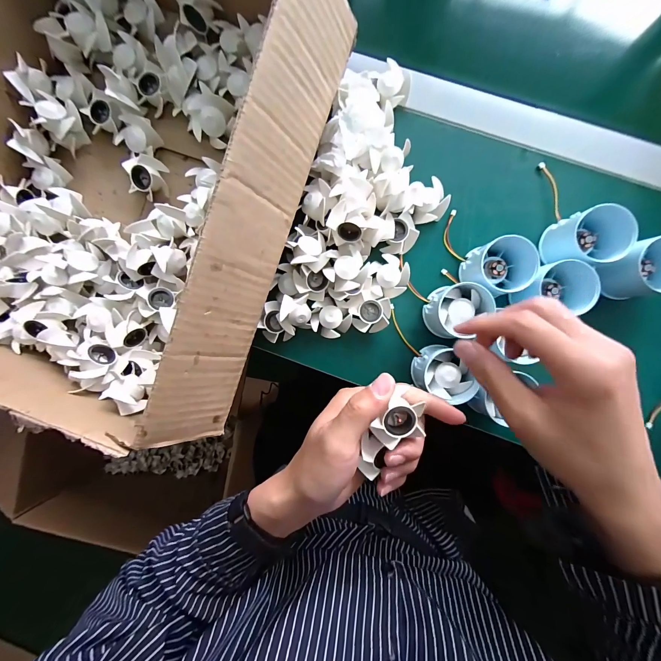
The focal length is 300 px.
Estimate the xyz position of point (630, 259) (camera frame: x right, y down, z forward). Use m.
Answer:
(0.271, -0.064, 0.272)

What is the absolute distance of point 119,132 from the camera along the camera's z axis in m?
0.318

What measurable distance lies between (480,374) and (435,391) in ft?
0.275

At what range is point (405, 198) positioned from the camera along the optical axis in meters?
0.294

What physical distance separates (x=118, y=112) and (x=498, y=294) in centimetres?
41.9

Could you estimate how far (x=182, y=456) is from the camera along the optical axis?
1.063m

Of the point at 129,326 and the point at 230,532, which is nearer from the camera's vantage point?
the point at 230,532

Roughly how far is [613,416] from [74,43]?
0.550 meters

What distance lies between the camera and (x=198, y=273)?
0.220m

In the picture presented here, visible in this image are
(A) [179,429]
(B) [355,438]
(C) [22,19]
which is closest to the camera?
(B) [355,438]

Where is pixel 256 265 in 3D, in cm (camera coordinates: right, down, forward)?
(-6.3, -5.5, 25.8)

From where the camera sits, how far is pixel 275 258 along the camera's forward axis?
27.7 centimetres

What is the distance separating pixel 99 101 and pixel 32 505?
1011 millimetres

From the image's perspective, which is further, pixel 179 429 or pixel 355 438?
pixel 179 429

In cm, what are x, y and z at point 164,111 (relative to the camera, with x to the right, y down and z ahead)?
(-17.5, -23.0, 31.7)

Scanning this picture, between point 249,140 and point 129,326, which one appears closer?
point 249,140

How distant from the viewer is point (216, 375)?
264mm

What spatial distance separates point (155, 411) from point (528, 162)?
1.405 feet

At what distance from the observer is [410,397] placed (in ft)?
0.749

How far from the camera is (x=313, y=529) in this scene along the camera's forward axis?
1.203 feet

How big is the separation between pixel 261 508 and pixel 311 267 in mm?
215

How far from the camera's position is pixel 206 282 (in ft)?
0.741

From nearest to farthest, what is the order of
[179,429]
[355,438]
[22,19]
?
[355,438], [179,429], [22,19]
